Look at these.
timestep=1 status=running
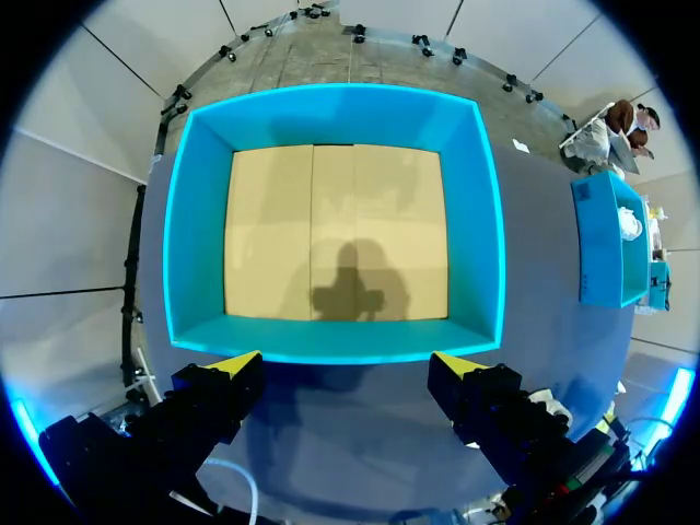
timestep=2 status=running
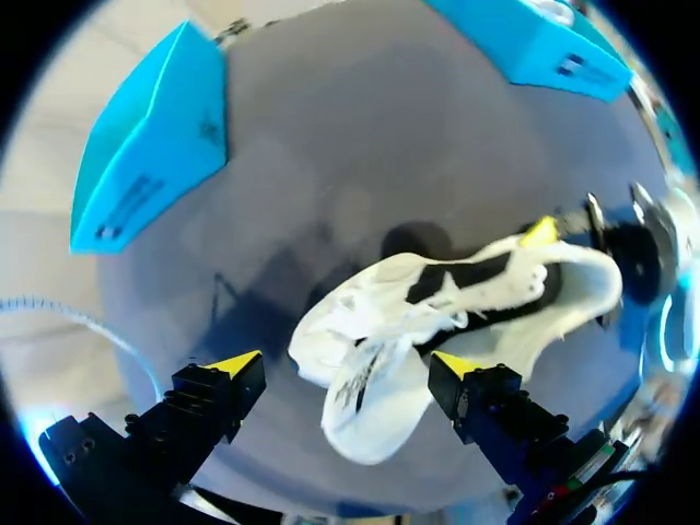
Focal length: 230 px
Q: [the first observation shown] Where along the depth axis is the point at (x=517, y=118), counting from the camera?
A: About 44.0 inches.
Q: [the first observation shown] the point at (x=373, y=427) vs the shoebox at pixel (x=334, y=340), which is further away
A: Farther: the point at (x=373, y=427)
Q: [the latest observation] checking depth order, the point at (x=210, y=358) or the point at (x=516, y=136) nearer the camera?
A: I'd say the point at (x=516, y=136).
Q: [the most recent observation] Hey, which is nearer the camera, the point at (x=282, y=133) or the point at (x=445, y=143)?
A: Going with the point at (x=445, y=143).
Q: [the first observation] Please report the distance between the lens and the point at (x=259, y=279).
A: 13.3 inches.
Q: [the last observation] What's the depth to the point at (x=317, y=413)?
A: It's roughly 9.6 inches from the lens.
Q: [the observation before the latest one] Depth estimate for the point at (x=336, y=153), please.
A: 13.3 inches from the camera.
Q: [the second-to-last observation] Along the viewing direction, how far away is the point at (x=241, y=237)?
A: 13.3 inches from the camera.
